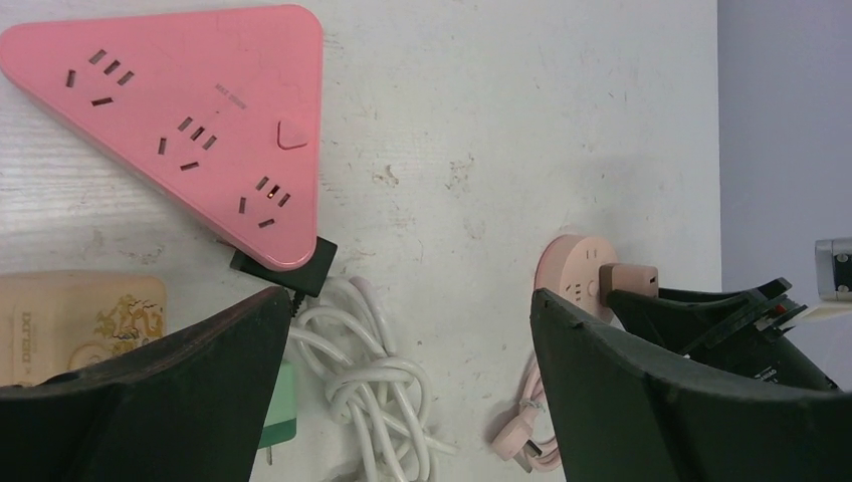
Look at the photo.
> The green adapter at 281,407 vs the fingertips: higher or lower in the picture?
lower
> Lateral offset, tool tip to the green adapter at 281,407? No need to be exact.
left by 3 in
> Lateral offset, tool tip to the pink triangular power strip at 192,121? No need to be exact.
left by 4 in
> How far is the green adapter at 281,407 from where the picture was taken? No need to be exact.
10 in
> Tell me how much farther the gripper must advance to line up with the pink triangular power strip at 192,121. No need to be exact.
3 in
